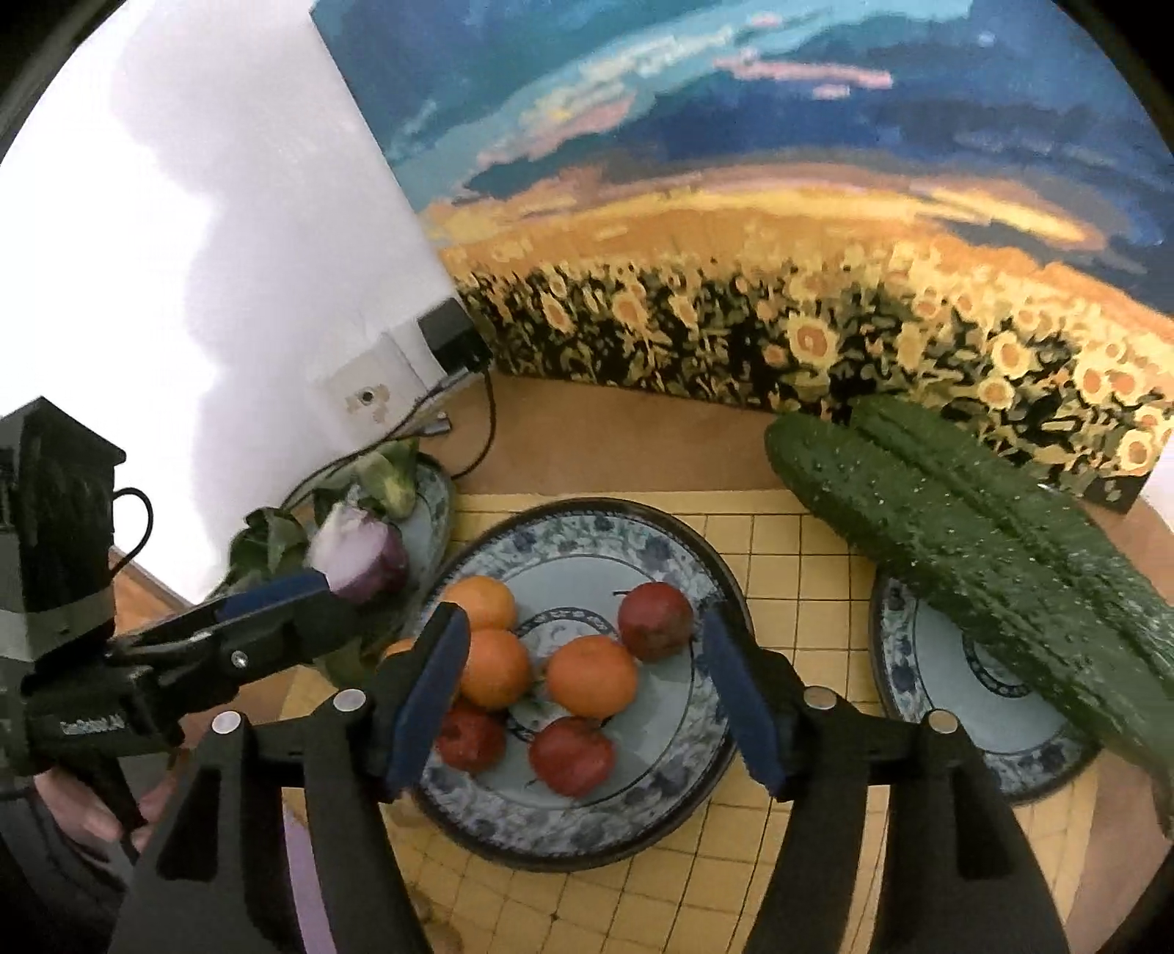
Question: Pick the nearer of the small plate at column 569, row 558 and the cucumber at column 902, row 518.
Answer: cucumber

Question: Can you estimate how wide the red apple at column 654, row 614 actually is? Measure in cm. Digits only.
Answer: 2.9

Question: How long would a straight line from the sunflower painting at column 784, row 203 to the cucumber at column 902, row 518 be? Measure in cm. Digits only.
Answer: 13.6

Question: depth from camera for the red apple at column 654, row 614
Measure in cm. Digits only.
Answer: 16.3

